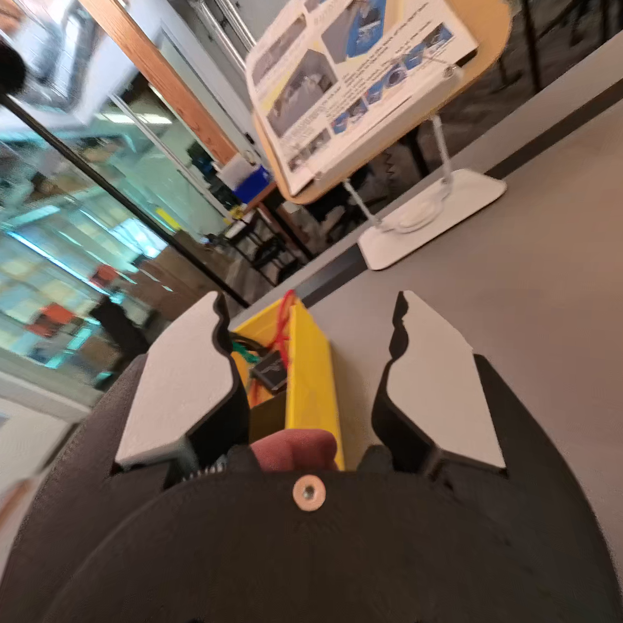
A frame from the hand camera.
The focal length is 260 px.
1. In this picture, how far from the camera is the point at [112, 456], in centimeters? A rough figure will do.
6
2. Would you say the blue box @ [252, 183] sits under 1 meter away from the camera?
no
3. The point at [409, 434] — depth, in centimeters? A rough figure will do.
6
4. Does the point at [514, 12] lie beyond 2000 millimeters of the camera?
yes
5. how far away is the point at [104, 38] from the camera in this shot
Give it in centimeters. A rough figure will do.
272
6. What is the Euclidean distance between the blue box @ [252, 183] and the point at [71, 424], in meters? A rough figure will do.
4.98
